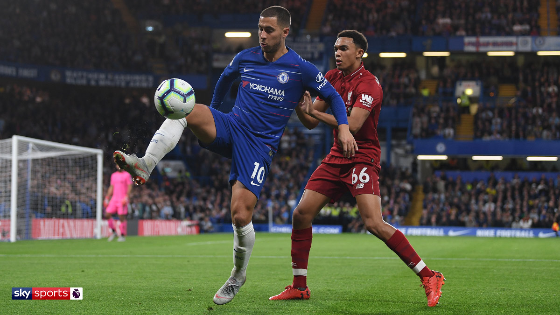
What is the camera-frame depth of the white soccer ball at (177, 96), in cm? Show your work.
Edges: (154, 98), (195, 98)
Actual span across the view ≈ 29.1 cm
Span in the image = 195 − 154 = 41 px
Focal length ≈ 1180 px
Distance = focal length × actual span ÷ span in the image = 1180 × 29.1 ÷ 41 = 837.5 cm
